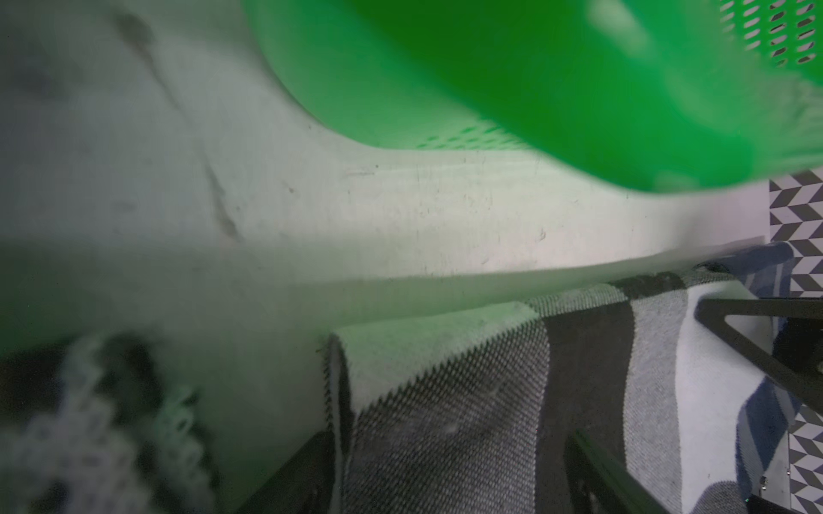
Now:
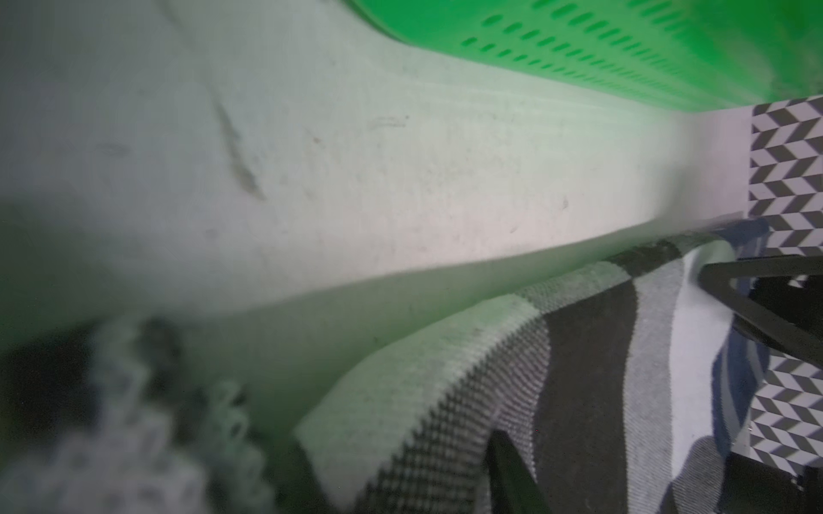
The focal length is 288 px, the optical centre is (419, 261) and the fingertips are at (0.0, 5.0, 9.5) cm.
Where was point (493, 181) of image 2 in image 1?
[462, 218]
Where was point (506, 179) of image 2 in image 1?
[476, 215]
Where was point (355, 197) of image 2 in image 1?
[326, 235]
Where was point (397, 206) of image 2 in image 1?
[366, 241]
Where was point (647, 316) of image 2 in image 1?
[647, 338]
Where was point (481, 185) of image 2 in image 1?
[450, 221]
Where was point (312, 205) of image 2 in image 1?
[286, 245]
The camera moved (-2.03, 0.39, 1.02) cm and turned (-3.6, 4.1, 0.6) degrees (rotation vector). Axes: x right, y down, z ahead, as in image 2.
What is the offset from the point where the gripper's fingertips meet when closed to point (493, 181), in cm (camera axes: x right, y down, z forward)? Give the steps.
Match in image 1: (462, 218)
Lens distortion: small
With the camera's turn undone = (462, 218) rotated by (3.6, -4.1, -0.6) degrees = (441, 199)
Disparity in x = 441 - 493 = -52 px
Pixels from centre = 441 - 419 = 22 px
Depth = (focal length × move right - pixels from centre × move ahead) / disparity = (288 × (-2.03) - 22 × 1.02) / (-52) = (-584.64 - 22.44) / (-52) = -607.08 / (-52) = 11.7 cm
Right of the camera ≈ 3.0 cm
Down from the camera ≈ -3.0 cm
From the fingertips = (right, down, depth) - fingertips = (3.0, -3.0, 11.7) - (0.0, 5.0, 9.5) = (3.0, -8.0, 2.2) cm
Between the fingers? no
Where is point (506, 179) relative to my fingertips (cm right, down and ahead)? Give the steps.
Match in image 1: (476, 215)
Lens distortion: small
With the camera's turn undone = (476, 215) rotated by (3.6, -4.1, -0.6) degrees = (455, 196)
Disparity in x = 455 - 506 = -51 px
Pixels from centre = 455 - 419 = 36 px
Depth = (focal length × move right - pixels from centre × move ahead) / disparity = (288 × (-2.03) - 36 × 1.02) / (-51) = (-584.64 - 36.72) / (-51) = -621.36 / (-51) = 12.2 cm
Right of the camera ≈ 3.7 cm
Down from the camera ≈ -3.3 cm
From the fingertips = (right, down, depth) - fingertips = (3.7, -3.3, 12.2) - (0.0, 5.0, 9.5) = (3.7, -8.3, 2.7) cm
Between the fingers? no
